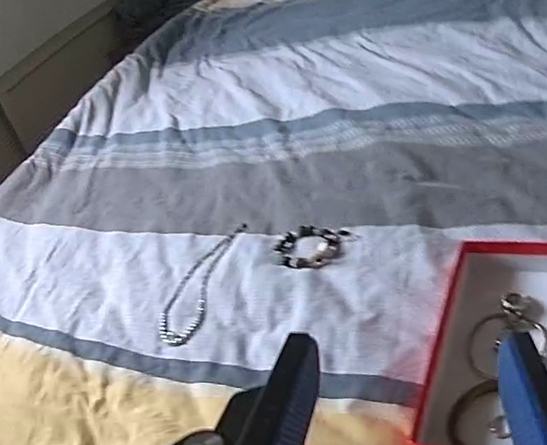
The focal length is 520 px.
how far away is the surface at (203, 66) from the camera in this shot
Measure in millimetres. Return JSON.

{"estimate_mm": 1162}

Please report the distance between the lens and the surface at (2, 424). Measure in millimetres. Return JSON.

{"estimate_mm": 522}

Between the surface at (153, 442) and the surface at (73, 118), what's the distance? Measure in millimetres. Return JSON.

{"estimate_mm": 854}

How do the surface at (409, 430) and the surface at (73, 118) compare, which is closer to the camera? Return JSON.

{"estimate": "surface at (409, 430)"}

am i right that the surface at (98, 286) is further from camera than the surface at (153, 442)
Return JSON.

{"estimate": true}

